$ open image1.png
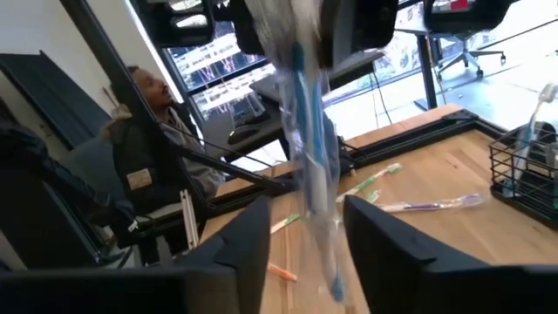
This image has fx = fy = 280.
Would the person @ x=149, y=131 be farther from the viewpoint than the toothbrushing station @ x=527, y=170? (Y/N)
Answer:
Y
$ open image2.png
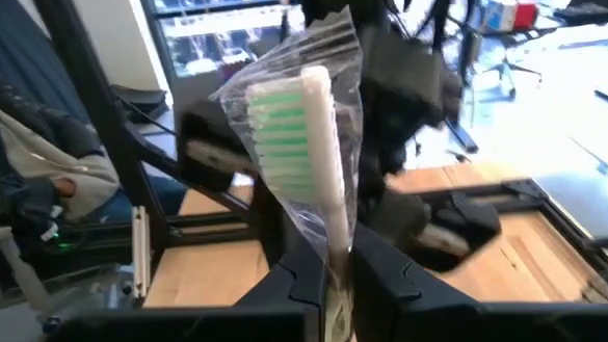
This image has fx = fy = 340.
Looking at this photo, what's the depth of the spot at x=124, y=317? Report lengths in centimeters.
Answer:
Maybe 3.5cm.
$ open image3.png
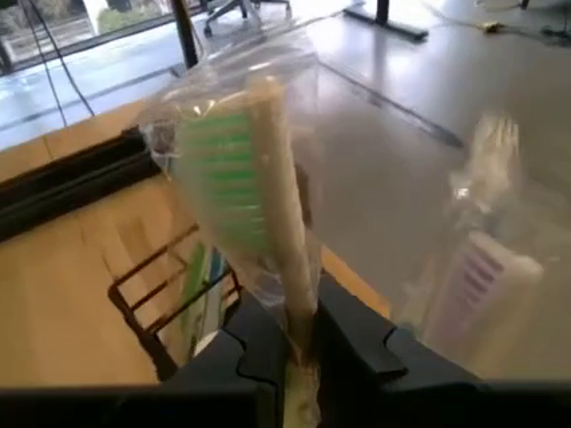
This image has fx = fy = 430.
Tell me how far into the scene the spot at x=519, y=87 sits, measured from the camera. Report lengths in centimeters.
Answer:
The camera is 222.3cm from the spot at x=519, y=87.
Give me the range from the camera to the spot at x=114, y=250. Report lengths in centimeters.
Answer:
It's roughly 37.6cm from the lens.
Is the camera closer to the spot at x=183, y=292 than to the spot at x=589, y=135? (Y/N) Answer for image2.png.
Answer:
Y
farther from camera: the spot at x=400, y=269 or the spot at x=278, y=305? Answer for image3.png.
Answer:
The spot at x=400, y=269.
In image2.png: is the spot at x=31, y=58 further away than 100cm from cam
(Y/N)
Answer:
Y
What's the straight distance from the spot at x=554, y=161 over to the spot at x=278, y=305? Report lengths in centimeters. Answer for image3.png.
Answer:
Roughly 200.4cm.
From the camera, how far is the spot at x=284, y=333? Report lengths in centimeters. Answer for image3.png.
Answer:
Depth: 7.6cm.
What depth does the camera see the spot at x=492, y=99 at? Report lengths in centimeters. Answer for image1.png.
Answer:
About 247.4cm from the camera.
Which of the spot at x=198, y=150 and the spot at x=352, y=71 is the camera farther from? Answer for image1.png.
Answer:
the spot at x=352, y=71
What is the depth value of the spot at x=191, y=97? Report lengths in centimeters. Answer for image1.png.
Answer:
378.1cm or so.
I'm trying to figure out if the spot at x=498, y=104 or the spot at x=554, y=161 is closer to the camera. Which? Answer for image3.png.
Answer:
The spot at x=554, y=161 sits closer.
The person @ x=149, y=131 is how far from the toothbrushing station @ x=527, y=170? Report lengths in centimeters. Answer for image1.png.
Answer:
My estimate is 74.5cm.
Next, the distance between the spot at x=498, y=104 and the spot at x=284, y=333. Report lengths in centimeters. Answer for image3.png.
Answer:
Close to 234.1cm.
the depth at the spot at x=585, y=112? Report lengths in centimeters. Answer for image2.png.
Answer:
I'd estimate 265.9cm.
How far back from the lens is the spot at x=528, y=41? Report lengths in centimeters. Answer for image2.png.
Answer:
313.8cm, roughly.
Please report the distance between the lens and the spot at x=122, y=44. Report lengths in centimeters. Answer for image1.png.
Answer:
It's 327.2cm away.
